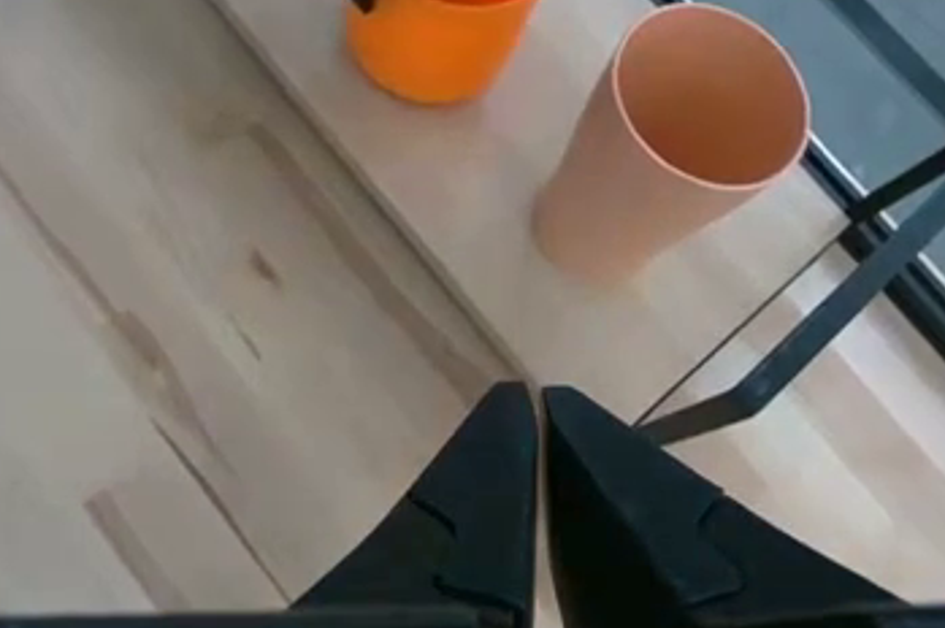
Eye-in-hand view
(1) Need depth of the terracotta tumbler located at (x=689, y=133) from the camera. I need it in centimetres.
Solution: Roughly 36.9 cm
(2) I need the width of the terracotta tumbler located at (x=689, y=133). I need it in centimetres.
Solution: Roughly 6.8 cm
